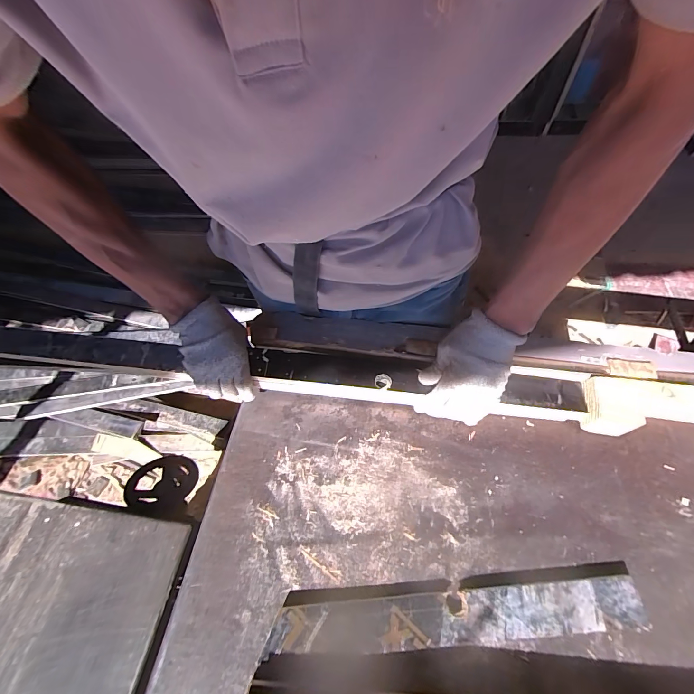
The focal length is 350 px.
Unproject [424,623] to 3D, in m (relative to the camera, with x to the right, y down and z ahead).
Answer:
(0.086, 0.306, 0.387)

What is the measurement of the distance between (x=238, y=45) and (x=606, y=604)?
0.59m

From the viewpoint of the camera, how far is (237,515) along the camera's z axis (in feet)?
1.51

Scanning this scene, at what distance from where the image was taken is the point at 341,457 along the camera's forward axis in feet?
1.63

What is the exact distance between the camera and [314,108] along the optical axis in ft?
0.60

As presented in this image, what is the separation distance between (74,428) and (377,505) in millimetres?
1217

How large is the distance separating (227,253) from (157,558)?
39.3 cm

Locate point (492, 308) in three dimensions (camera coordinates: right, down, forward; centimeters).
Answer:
(17.3, -4.6, 41.7)

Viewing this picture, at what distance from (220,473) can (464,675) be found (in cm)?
36.3

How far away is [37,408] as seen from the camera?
112.3cm

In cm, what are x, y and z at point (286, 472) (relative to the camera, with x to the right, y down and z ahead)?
(-8.5, 17.4, 48.7)

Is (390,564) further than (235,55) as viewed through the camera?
Yes

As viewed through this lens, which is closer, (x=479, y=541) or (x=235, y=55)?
(x=235, y=55)

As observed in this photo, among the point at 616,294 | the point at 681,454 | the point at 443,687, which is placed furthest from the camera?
the point at 616,294

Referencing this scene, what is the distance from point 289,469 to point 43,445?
1114 mm

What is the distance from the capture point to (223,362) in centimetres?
45.3

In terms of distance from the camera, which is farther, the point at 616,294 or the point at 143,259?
the point at 616,294

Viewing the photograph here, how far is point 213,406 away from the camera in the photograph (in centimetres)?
127.2

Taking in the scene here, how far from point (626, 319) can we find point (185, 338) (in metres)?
1.81

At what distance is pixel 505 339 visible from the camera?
0.43 metres

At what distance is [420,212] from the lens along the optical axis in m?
0.37

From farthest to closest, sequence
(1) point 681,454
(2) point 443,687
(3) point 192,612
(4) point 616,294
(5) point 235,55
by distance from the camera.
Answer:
(4) point 616,294 > (1) point 681,454 > (3) point 192,612 > (2) point 443,687 > (5) point 235,55

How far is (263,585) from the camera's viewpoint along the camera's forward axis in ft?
1.37
